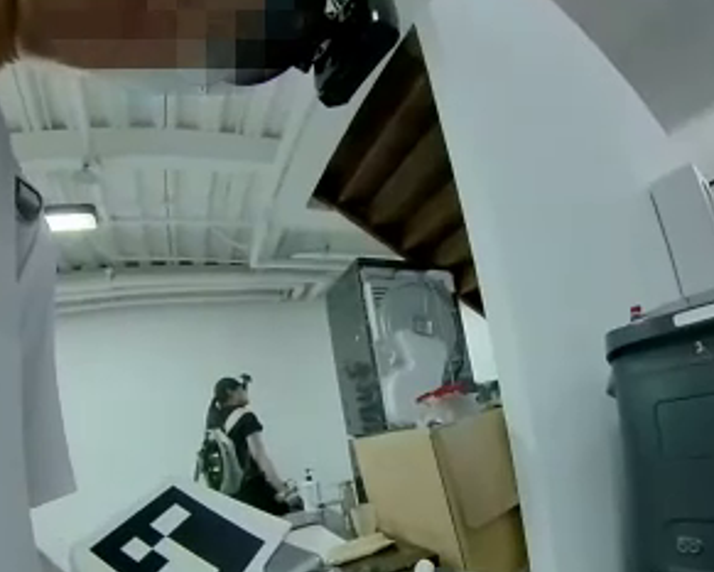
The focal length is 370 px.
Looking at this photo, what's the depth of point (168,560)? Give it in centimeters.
Approximately 11.3 centimeters
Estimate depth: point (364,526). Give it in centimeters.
Approximately 103.2 centimeters
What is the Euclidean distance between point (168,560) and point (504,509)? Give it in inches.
Approximately 35.6 inches
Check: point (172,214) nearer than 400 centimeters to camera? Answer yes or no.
Yes
